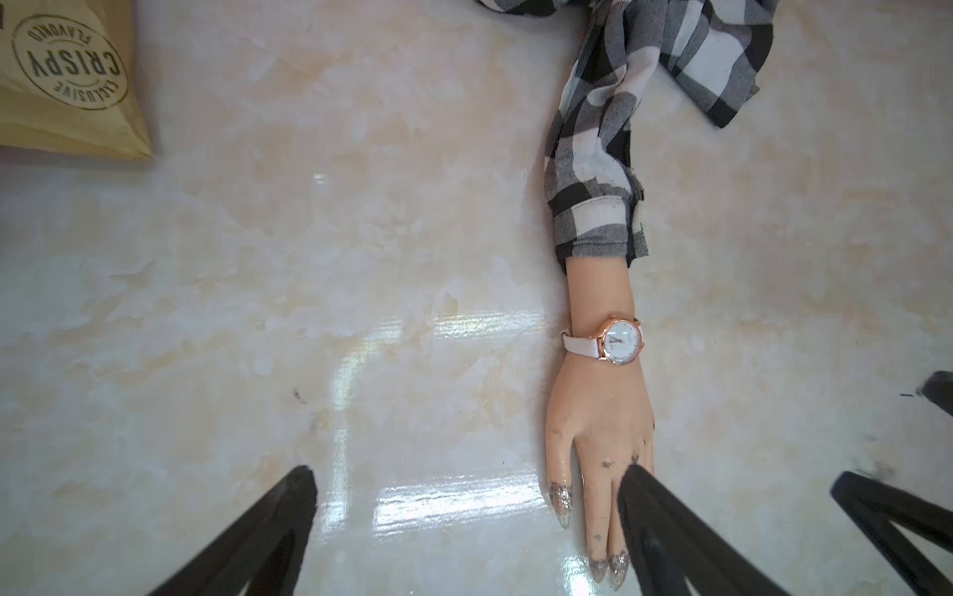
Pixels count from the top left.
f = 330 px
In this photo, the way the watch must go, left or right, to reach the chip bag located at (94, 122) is left.
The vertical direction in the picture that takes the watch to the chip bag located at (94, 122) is up.
